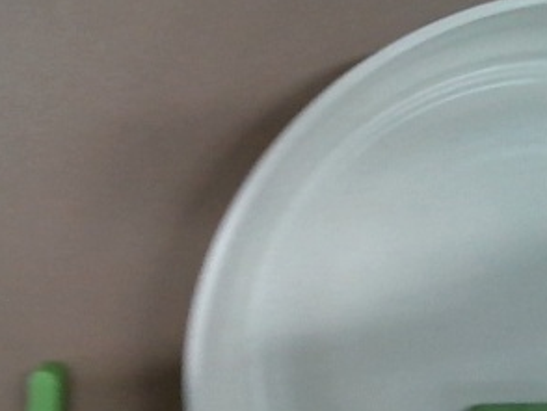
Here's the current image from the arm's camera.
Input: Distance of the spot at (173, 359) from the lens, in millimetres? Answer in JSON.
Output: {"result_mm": 213}
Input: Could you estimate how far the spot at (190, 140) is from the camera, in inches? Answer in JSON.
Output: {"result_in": 8.0}
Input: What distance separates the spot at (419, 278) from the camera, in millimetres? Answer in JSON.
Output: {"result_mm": 214}
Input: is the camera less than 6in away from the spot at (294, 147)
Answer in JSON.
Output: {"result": false}
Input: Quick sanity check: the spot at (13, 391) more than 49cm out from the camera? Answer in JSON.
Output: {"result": false}
